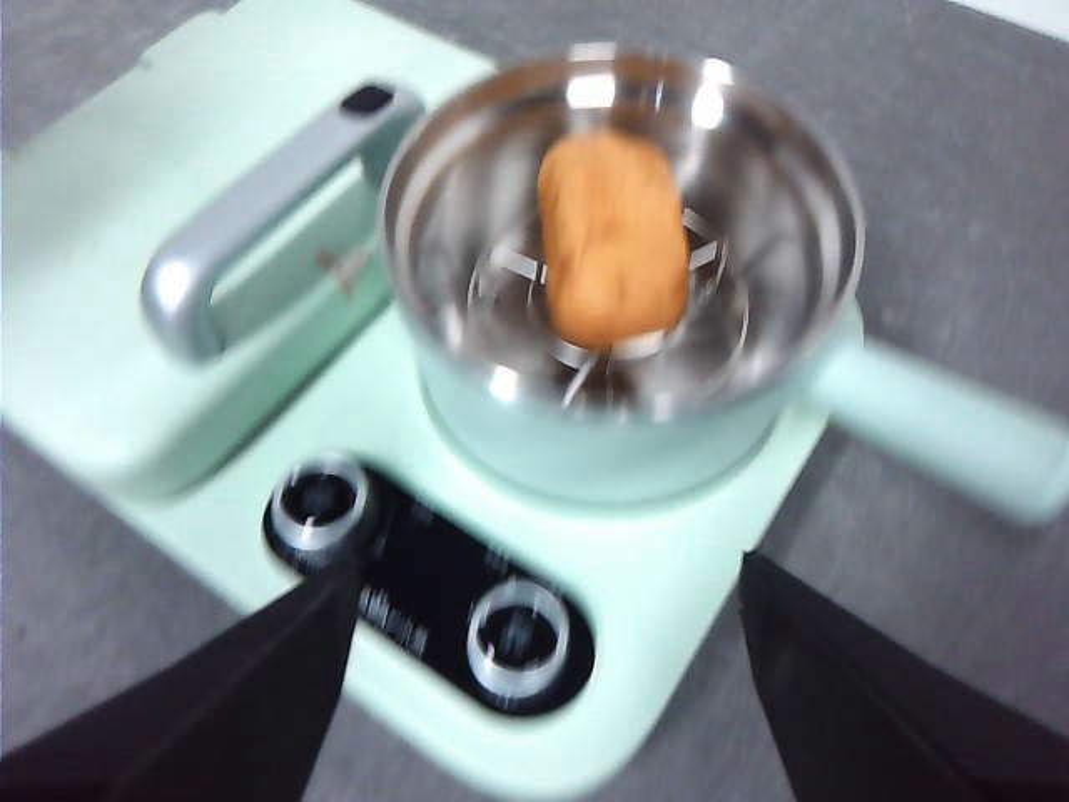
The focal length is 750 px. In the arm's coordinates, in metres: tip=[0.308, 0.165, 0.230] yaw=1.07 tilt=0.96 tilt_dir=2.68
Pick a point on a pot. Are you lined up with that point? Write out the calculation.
Pot: pixel (640, 421)
Spot straight below the gripper: (570, 744)
Error right in the picture ≈ 0.022 m
Error up in the picture ≈ 0.072 m
Picture right, in the arm's axes = (cos(yaw), sin(yaw)) = (cos(1.07), sin(1.07)) = (0.480, 0.877)
Picture up, in the arm's axes = (-sin(yaw), cos(yaw)) = (-0.877, 0.480)
Move = error right × picture right + error up × picture up = 0.022 × (0.480, 0.877) + 0.072 × (-0.877, 0.480) = (-0.053, 0.054) m
Target = tip + move = (0.308, 0.165) + (-0.053, 0.054) = (0.255, 0.219) m
Distance to move = √((-0.053)² + 0.054²) = 0.076 m
Lined up (within 0.02 m)? 0.076 ≥ 0.02, so no
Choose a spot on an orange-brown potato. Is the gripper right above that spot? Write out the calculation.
Orange-brown potato: pixel (610, 204)
Spot straight below the gripper: (570, 744)
Error right in the picture ≈ 0.017 m
Error up in the picture ≈ 0.151 m
Picture right, in the arm's axes = (cos(yaw), sin(yaw)) = (cos(1.07), sin(1.07)) = (0.480, 0.877)
Picture up, in the arm's axes = (-sin(yaw), cos(yaw)) = (-0.877, 0.480)
Move = error right × picture right + error up × picture up = 0.017 × (0.480, 0.877) + 0.151 × (-0.877, 0.480) = (-0.124, 0.087) m
Target = tip + move = (0.308, 0.165) + (-0.124, 0.087) = (0.184, 0.252) m
Distance to move = √((-0.124)² + 0.087²) = 0.151 m
Lined up (within 0.02 m)? 0.151 ≥ 0.02, so no
